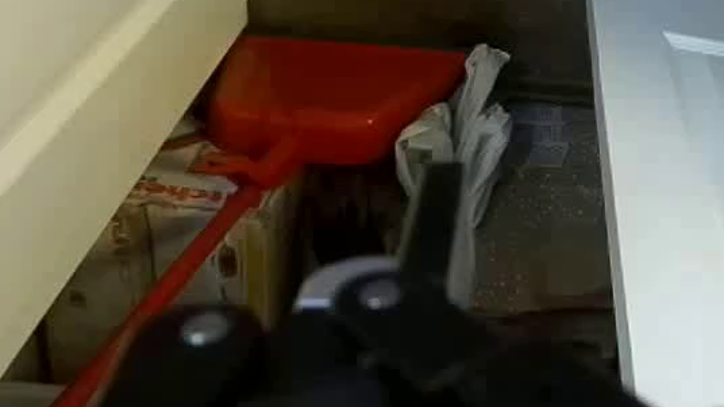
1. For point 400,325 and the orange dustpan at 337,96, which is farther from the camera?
That's the orange dustpan at 337,96.
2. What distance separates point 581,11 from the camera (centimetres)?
Point 581,11 sits about 126 centimetres away.
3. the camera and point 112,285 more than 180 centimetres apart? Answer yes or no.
no
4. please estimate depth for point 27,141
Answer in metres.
Point 27,141 sits about 0.66 metres away.
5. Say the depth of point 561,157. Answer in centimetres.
Approximately 125 centimetres.
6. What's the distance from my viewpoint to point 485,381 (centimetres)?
About 9 centimetres from the camera.
